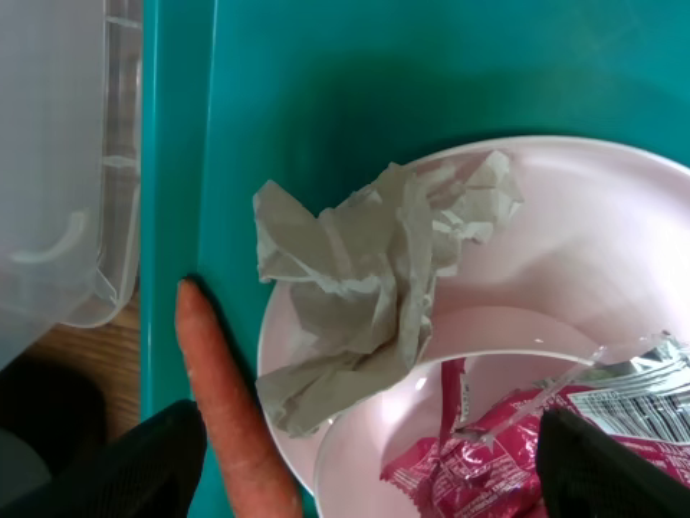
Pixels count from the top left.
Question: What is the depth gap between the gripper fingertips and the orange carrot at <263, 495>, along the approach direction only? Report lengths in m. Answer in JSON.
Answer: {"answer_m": 0.061}

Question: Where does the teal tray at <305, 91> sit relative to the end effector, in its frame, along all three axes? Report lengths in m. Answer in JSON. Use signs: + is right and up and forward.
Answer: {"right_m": -0.021, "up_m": 0.054, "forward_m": 0.092}

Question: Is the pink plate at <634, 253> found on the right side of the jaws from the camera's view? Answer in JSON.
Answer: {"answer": true}

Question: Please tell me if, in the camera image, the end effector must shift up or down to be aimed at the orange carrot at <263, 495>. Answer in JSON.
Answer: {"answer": "down"}

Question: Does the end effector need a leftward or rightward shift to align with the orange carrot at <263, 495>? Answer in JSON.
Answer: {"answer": "left"}

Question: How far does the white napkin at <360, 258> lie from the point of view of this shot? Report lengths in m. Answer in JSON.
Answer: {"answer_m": 0.112}

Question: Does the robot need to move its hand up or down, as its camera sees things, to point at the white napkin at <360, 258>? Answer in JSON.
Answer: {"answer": "up"}

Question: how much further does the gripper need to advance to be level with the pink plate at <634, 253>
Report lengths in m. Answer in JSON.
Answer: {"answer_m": 0.064}

